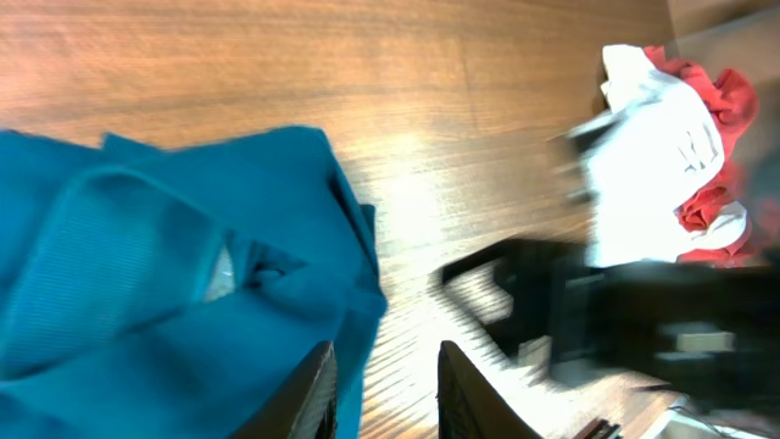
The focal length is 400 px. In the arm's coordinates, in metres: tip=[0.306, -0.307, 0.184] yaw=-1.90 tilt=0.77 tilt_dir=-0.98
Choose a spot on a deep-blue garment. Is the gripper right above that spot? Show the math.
Deep-blue garment: pixel (137, 361)
Where the gripper would land: (240, 303)
Error right in the image ≈ -0.056 m
Error up in the image ≈ -0.033 m
Image right, in the arm's axes = (cos(yaw), sin(yaw)) = (cos(-1.90), sin(-1.90)) = (-0.323, -0.946)
Image up, in the arm's axes = (-sin(yaw), cos(yaw)) = (0.946, -0.323)
Move = error right * image right + error up * image up = -0.056 * (-0.323, -0.946) + (-0.033) * (0.946, -0.323) = (-0.013, 0.064) m
New position = tip + move = (0.306, -0.307) + (-0.013, 0.064) = (0.293, -0.243) m
Length of the move = sqrt((-0.013)^2 + 0.064^2) = 0.065 m
Lined up (within 0.02 m)? 0.065 >= 0.02, so no
